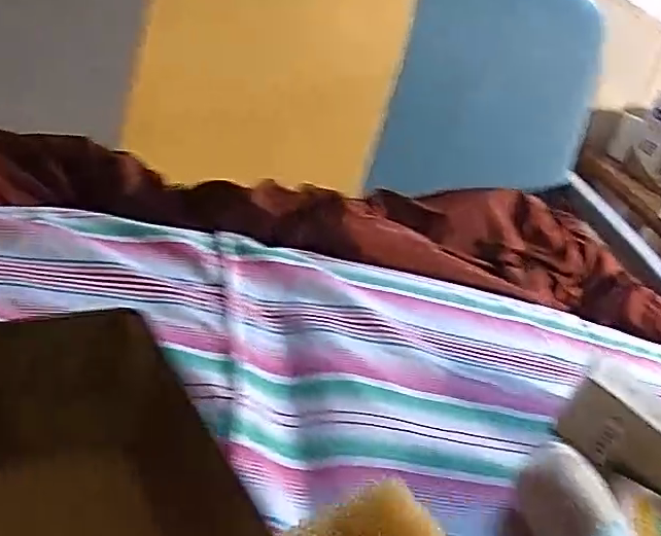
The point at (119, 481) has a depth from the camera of 25.2 centimeters.
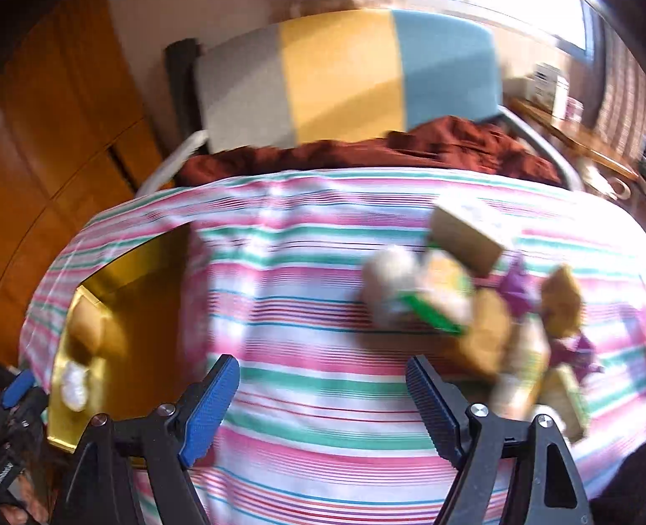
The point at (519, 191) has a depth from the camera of 32.9 centimeters.
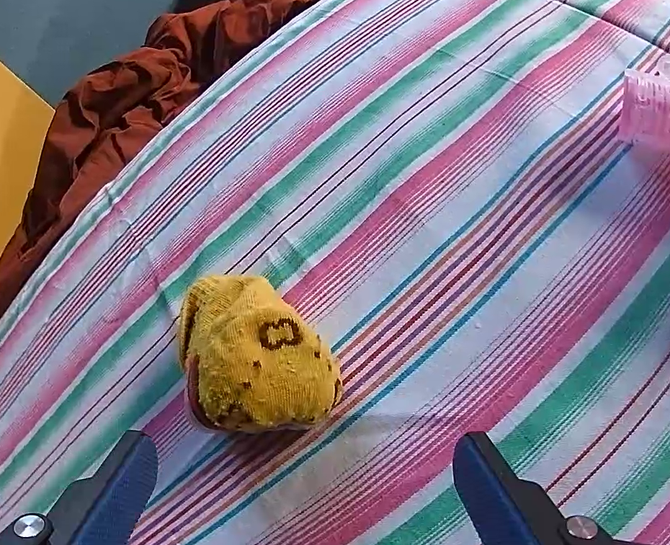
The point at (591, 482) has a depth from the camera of 12.3 centimeters.
